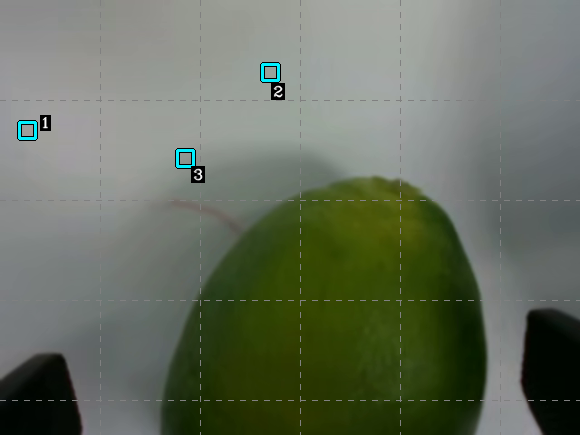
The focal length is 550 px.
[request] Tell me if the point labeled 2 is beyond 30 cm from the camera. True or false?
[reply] False.
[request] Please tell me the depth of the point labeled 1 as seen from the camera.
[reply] 13.0 cm.
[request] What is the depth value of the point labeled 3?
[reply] 12.8 cm.
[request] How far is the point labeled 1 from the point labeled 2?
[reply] 5.8 cm.
